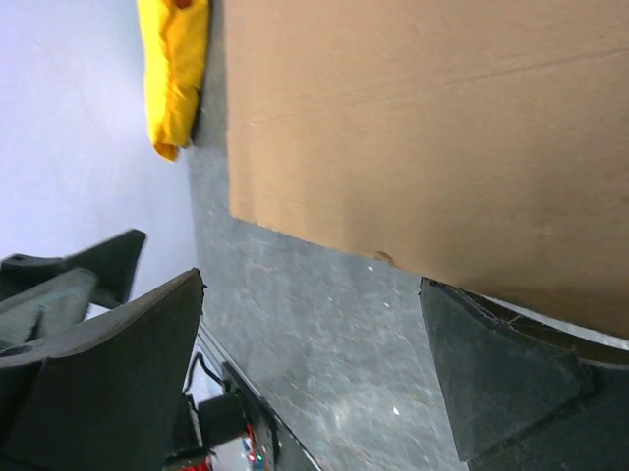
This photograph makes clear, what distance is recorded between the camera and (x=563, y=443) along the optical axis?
67 mm

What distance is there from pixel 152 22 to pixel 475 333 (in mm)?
502

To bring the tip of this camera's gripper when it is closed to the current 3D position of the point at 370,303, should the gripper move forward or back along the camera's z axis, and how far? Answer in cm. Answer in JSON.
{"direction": "forward", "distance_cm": 11.5}

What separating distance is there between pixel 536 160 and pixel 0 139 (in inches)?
30.16

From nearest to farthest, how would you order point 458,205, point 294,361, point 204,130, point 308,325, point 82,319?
1. point 458,205
2. point 82,319
3. point 308,325
4. point 294,361
5. point 204,130

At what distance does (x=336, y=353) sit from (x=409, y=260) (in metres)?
0.20

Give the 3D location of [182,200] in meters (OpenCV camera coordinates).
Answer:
(-0.261, -0.072, 0.758)

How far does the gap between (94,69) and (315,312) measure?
2.015 ft

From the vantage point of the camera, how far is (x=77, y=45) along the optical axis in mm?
641

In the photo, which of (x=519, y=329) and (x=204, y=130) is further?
(x=204, y=130)

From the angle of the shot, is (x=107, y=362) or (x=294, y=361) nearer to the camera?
(x=107, y=362)

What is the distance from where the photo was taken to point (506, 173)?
10.4 centimetres

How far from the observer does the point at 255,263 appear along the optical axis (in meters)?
0.45

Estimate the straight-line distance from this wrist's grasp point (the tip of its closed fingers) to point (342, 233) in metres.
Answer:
0.03

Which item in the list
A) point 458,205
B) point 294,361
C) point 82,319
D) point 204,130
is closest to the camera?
point 458,205

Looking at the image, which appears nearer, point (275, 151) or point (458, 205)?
point (458, 205)

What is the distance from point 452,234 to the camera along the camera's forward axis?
0.12 metres

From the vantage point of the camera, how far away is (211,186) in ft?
1.85

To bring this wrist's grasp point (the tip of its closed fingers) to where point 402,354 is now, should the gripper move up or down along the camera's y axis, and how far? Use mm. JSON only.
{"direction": "down", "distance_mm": 58}

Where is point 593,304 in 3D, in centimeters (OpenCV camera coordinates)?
(6.7, 1.6, 9.2)

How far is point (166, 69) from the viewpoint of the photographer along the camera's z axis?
0.48 m

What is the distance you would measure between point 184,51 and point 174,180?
0.32 m

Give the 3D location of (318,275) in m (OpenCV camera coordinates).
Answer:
(0.004, 0.032, 0.320)

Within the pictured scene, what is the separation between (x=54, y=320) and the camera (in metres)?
0.23

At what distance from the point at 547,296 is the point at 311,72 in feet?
0.43

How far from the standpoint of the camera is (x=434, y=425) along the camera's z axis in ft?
0.73

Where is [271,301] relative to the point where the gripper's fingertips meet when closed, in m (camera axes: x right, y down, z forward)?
(-0.045, 0.054, 0.272)
